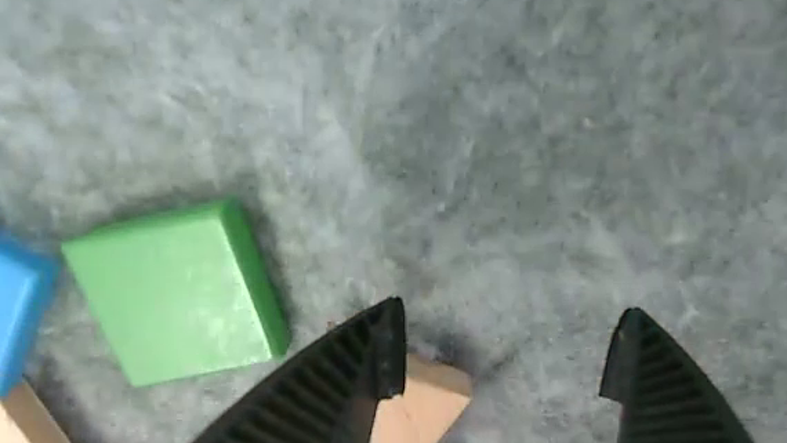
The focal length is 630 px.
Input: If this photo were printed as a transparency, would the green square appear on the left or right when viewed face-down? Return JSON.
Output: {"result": "right"}
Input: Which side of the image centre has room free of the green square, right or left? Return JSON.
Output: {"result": "right"}
